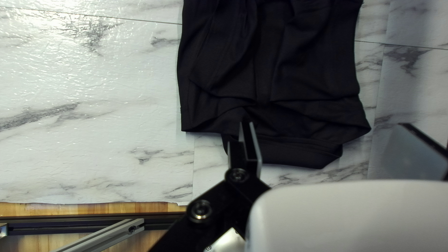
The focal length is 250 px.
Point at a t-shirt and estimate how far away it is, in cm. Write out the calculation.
Location: (275, 84)
Opposite edges: (178, 84), (358, 84)
Size in the image = 358 − 178 = 180 px
Actual size ≈ 27.7 cm
Depth = focal length × actual size ÷ size in the image = 250 × 27.7 ÷ 180 = 38.5 cm
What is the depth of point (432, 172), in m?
0.115
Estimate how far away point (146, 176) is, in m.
0.381
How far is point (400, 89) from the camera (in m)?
0.423
